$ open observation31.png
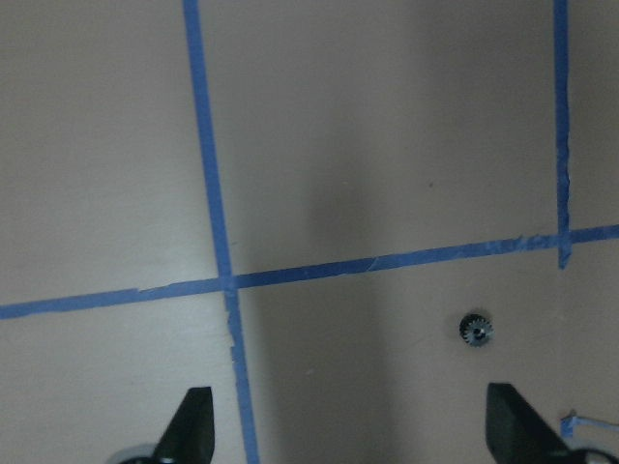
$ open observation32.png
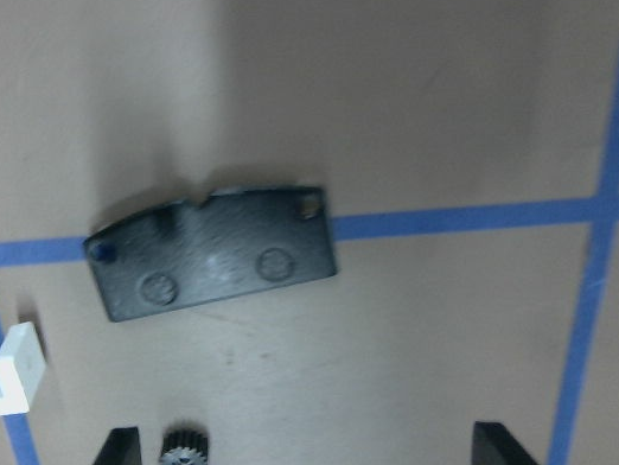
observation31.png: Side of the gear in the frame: right.
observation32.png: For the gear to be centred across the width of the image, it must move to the right.
